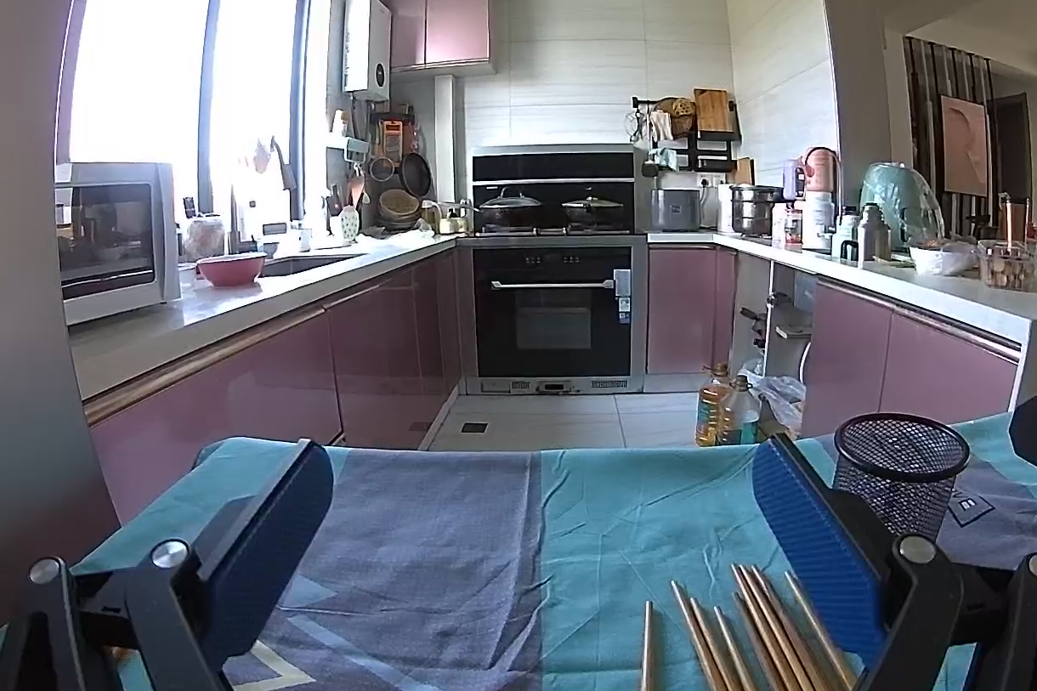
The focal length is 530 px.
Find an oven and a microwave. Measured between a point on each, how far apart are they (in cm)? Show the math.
Oven: pixel (553, 306), depth ≈ 251.3 cm
Microwave: pixel (114, 210), depth ≈ 61.4 cm
Offset in the image plane ≈ 75.6 cm
Depth offset = 251.3 - 61.4 = 189.9 cm
Distance = sqrt(offset in the image plane^2 + depth offset^2) = sqrt(75.6^2 + 189.9^2) = 204.4 cm
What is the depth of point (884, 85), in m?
1.598
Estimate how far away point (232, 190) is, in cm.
142.2
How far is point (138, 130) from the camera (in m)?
1.156
